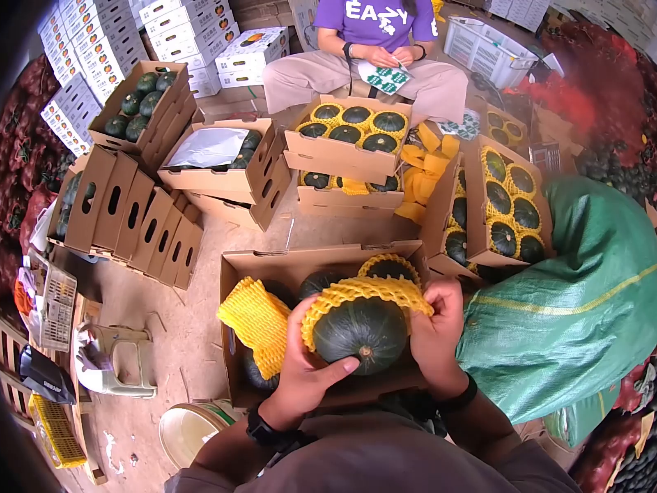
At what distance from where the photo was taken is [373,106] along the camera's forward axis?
2.424 ft

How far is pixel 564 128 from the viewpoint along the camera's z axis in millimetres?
780

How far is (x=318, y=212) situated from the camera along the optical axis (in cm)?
88.4

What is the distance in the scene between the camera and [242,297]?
35.6cm

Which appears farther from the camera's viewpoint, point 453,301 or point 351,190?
point 351,190

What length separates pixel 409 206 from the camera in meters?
0.888

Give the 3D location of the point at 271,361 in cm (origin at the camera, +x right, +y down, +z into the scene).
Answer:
(-8.5, 16.4, 33.2)

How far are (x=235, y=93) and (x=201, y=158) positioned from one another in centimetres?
62.0

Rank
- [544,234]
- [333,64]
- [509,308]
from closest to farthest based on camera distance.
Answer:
1. [509,308]
2. [544,234]
3. [333,64]

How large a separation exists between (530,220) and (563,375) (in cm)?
41.3

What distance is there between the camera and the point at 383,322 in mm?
235

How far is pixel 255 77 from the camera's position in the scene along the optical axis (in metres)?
0.925

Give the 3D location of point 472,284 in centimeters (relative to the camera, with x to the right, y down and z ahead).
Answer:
(35.5, 9.7, 55.1)

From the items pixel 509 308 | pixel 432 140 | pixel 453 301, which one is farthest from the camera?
pixel 432 140

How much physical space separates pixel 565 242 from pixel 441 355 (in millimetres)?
495

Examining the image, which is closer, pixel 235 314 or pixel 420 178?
pixel 235 314

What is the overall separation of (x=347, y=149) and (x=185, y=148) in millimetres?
548

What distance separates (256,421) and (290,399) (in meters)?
0.064

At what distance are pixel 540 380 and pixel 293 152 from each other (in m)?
0.943

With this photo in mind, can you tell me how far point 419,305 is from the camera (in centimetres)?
25.2

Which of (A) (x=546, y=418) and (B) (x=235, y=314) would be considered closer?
(B) (x=235, y=314)

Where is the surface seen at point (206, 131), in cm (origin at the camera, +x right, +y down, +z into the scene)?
(-43.8, -39.1, 74.3)

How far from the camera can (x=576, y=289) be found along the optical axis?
0.303m
